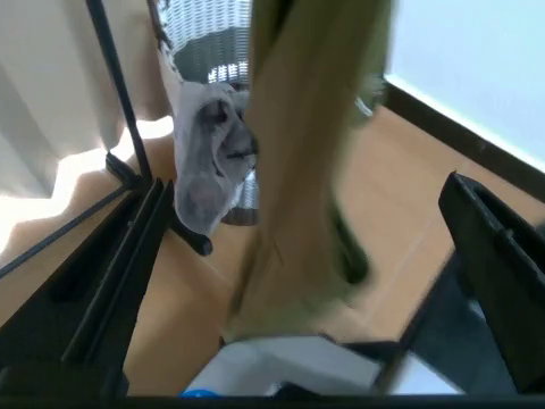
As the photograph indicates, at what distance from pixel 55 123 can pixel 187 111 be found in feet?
1.40

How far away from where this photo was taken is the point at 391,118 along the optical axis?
1.24m

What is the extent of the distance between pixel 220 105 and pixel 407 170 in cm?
76.0

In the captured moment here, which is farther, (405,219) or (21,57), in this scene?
(405,219)

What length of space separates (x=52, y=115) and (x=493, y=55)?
42.69 inches

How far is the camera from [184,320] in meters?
0.83

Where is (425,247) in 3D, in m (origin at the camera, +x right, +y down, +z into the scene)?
(0.410, 0.114, 0.981)

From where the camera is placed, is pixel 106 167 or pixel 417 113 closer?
pixel 106 167

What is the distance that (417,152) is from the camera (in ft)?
3.81

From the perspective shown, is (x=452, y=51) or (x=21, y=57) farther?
(x=452, y=51)

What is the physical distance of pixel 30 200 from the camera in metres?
0.89

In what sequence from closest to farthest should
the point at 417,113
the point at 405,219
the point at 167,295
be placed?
the point at 167,295 < the point at 405,219 < the point at 417,113

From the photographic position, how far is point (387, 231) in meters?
0.99

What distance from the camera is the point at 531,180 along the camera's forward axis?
107.6 cm

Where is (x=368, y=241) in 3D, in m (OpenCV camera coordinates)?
(0.254, 0.098, 0.971)

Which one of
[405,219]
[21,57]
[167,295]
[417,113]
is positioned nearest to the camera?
[21,57]

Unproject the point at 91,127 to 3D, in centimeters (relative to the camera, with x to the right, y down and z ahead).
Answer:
(-43.1, -18.3, 88.5)

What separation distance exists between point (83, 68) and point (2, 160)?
0.838 feet

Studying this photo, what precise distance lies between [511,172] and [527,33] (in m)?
0.40

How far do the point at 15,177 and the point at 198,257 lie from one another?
44.0cm

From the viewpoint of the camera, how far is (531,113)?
0.97 m

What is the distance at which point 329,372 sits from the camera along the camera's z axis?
0.55 meters

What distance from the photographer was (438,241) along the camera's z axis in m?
1.00
